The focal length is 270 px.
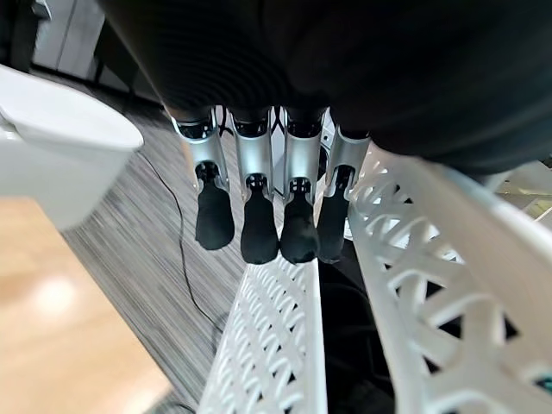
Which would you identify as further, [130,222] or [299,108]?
[130,222]

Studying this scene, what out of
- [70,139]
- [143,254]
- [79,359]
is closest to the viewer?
[79,359]

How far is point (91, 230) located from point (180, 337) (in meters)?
0.48

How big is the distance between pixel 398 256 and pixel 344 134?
0.04m

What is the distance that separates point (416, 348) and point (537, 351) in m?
0.02

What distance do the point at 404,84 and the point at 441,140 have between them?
0.02m

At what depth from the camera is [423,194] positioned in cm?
8.3

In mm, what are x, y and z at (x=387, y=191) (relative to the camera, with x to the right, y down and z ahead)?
(40, -12, 100)

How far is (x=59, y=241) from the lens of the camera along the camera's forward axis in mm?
391

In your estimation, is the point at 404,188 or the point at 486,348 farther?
the point at 404,188

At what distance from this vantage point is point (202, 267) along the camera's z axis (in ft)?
3.64

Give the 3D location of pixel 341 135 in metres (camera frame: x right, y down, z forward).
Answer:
(0.021, -0.030, 0.093)

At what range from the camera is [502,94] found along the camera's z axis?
5.1 cm

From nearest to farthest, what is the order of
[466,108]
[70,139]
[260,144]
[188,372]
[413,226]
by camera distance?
[466,108] → [413,226] → [260,144] → [70,139] → [188,372]

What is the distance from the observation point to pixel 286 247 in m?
0.10

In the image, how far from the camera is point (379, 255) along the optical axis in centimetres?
8.5

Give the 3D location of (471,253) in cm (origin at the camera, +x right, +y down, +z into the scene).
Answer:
(4.7, 0.7, 6.6)

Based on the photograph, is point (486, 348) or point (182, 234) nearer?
point (486, 348)

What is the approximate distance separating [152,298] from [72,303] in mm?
594

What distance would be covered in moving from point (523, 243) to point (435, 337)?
29 millimetres

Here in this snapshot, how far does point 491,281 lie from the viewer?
61mm

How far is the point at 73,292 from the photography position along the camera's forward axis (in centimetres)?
34.8

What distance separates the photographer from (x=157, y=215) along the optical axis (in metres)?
1.18
